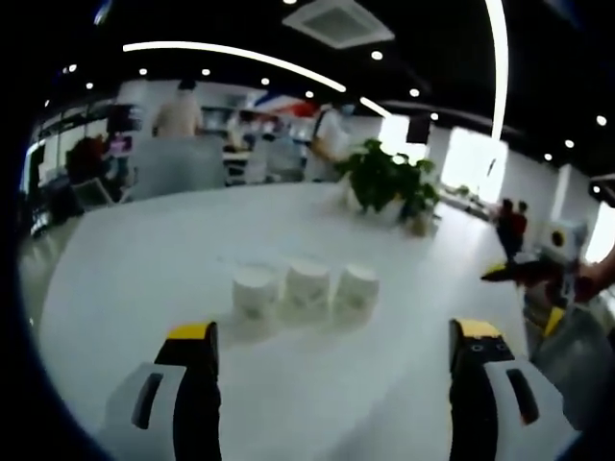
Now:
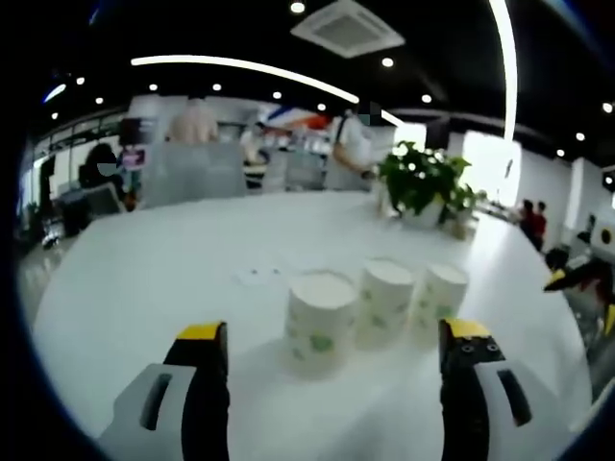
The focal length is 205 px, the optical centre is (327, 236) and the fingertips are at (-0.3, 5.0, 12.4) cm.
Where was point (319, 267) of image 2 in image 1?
[287, 260]
